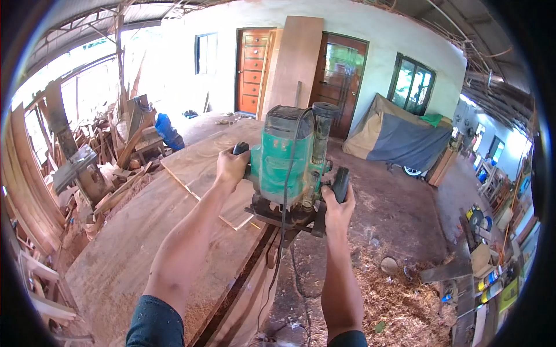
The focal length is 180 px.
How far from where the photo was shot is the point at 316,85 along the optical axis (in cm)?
283.6

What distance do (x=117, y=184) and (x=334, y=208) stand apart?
2.567 metres

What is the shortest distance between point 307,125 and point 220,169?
0.216m

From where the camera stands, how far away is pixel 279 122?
0.287m

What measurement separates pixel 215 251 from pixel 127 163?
7.694ft

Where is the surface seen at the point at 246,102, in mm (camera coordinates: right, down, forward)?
(-699, -1878, 4225)

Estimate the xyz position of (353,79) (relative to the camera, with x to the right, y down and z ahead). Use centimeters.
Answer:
(148.6, -180.4, 273.0)

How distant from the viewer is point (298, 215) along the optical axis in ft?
1.329

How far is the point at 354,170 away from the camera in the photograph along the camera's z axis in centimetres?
283.3

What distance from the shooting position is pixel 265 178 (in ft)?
1.166

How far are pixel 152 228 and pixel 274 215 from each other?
798 millimetres

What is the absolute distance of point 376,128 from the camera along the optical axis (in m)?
2.490

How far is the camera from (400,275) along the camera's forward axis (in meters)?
1.352

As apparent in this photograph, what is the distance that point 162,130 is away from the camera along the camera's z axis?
2148mm

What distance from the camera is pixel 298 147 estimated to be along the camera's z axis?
0.296 meters

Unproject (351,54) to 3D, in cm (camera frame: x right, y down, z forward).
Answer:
(149.0, -232.7, 257.0)

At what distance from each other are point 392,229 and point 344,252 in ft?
6.932
